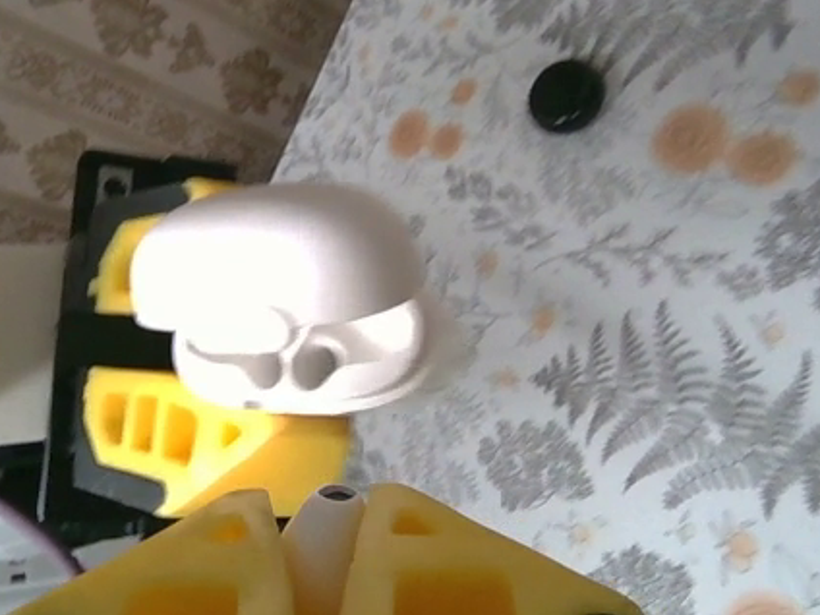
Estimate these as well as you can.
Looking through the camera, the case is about 10.4cm away.
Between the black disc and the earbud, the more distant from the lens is the black disc.
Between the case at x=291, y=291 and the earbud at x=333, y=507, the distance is 3.0cm.
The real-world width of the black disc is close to 4.6cm.
